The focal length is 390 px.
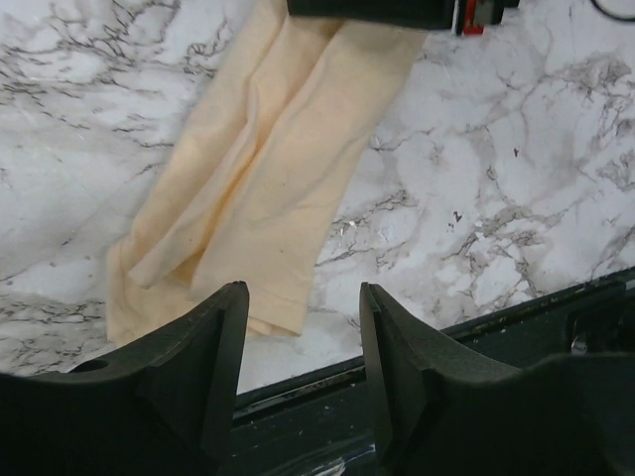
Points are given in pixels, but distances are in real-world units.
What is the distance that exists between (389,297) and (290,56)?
15.3 cm

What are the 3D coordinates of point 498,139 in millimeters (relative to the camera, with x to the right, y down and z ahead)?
(142, -83, 308)

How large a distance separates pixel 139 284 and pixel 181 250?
0.025 metres

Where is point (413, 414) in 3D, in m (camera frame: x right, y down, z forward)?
(0.016, 0.030, 0.069)

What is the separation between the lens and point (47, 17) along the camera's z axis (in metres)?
0.169

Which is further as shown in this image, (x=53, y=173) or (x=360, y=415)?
(x=360, y=415)

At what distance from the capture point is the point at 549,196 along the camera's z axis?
0.351 metres

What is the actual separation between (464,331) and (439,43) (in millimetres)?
231

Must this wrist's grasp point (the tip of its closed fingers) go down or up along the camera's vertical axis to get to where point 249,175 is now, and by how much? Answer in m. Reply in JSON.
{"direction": "up", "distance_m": 0.055}

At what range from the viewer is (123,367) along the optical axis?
0.230 feet

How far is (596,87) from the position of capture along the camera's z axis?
353mm

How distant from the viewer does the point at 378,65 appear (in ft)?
0.739

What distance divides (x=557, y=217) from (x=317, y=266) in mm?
253

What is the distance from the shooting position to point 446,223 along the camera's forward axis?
0.300 m

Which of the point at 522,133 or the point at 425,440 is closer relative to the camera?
the point at 425,440

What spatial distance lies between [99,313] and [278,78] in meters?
0.157

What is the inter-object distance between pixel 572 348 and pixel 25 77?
1.640ft

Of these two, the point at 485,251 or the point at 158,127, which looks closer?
the point at 158,127

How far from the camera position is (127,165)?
0.194 m

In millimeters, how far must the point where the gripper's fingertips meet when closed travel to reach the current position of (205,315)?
51

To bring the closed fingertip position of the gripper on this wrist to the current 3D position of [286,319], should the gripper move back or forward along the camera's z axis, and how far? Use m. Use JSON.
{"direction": "forward", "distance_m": 0.085}

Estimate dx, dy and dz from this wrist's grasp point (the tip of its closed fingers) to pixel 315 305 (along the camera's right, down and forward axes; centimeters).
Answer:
(0.3, 2.3, 11.2)

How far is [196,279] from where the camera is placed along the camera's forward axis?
204 mm

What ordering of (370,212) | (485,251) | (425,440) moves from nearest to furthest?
1. (425,440)
2. (370,212)
3. (485,251)

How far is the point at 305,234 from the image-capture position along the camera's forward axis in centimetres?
23.3

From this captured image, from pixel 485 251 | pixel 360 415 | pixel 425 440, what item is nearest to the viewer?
pixel 425 440

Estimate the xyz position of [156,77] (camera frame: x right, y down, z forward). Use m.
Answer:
(-0.082, -0.082, 0.192)
